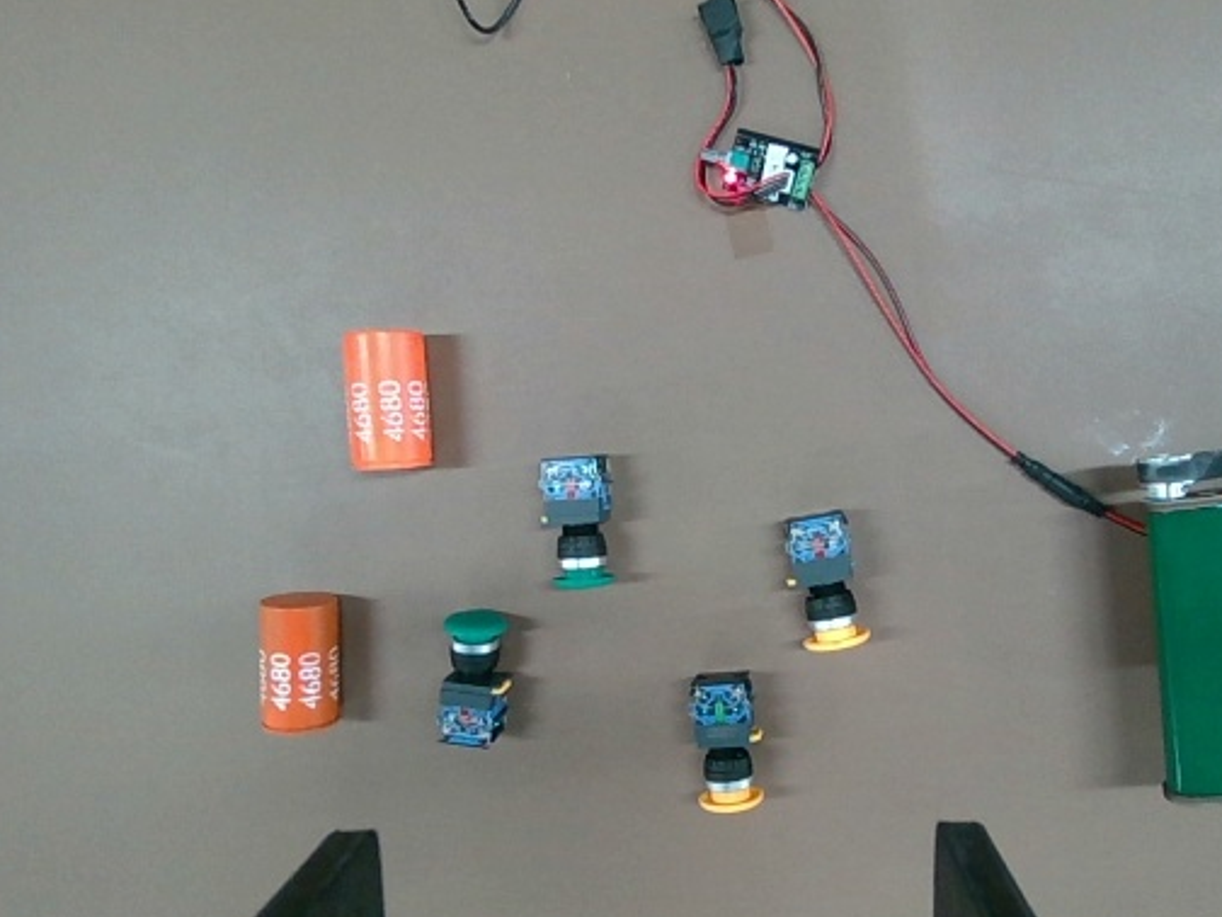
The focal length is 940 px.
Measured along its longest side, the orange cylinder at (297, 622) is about 8.4 centimeters.
